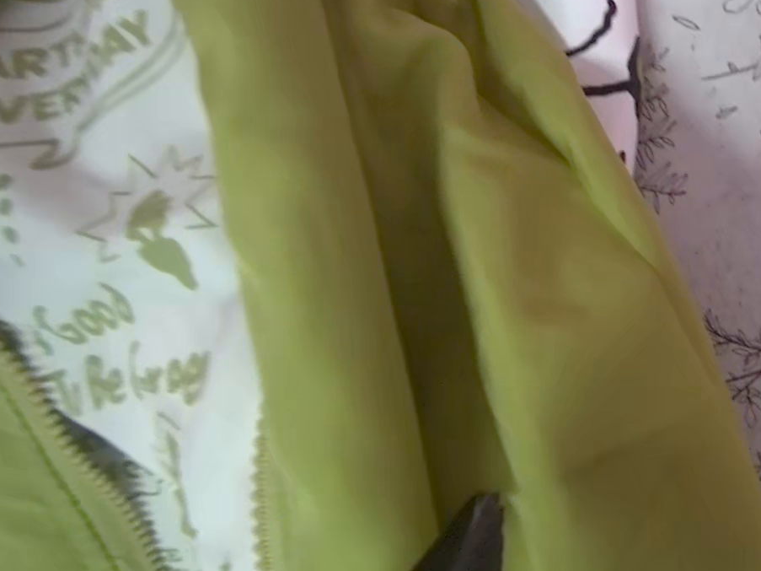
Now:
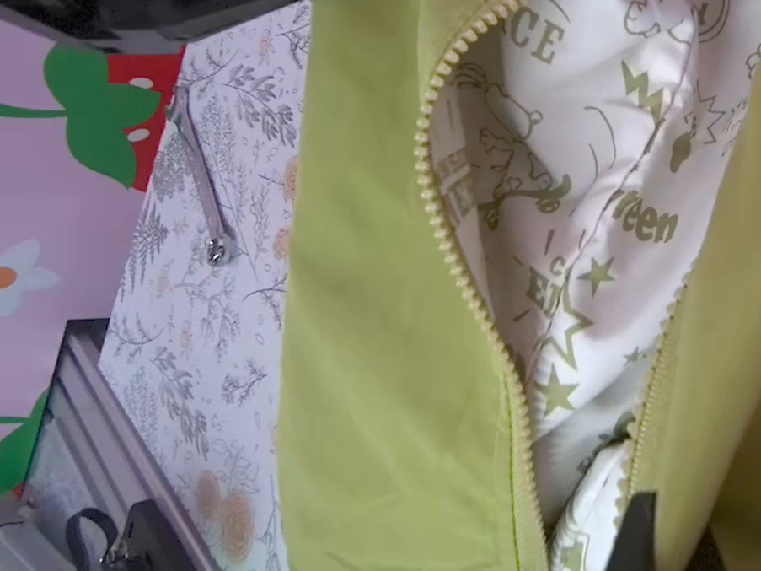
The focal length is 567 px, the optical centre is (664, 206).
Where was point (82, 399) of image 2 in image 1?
out of view
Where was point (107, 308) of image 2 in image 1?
out of view
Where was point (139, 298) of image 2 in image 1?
out of view
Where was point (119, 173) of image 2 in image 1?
out of view
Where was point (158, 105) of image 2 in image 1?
out of view
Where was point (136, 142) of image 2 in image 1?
out of view
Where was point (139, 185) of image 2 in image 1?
out of view
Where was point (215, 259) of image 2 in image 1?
out of view
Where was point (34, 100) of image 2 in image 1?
out of view
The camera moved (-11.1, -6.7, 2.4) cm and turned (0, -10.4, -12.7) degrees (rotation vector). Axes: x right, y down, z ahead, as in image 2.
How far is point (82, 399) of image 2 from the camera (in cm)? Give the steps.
Same point in image 1: out of view, so can't triangulate
Estimated depth: about 47.3 cm
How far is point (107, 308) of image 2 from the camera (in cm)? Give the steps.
Same point in image 1: out of view, so can't triangulate
Estimated depth: about 52.1 cm
